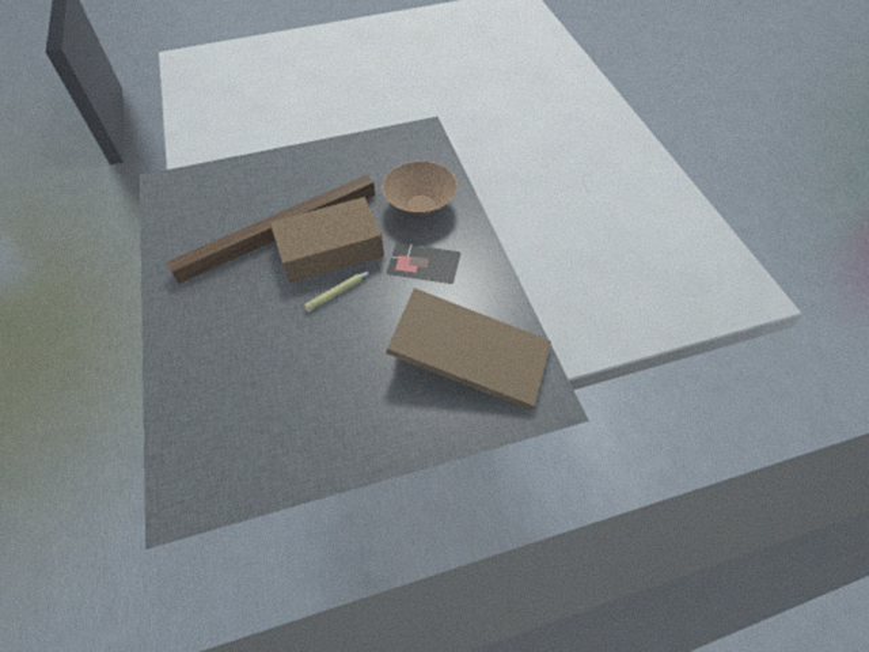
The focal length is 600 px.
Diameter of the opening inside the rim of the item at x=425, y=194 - 9.6 centimeters
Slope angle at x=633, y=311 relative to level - 0 degrees
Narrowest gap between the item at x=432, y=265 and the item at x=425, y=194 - 3.9 centimeters
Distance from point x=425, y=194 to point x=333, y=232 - 15.7 centimeters
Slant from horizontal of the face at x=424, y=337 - 13 degrees
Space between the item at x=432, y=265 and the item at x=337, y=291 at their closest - 1.9 centimeters
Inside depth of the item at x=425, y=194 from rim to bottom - 3.5 centimeters
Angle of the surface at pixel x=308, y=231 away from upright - 90 degrees
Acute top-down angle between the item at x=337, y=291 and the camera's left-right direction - 38 degrees
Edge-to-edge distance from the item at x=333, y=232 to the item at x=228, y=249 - 0.6 centimeters
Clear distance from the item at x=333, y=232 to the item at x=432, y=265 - 0.9 centimeters
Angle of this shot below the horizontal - 54 degrees
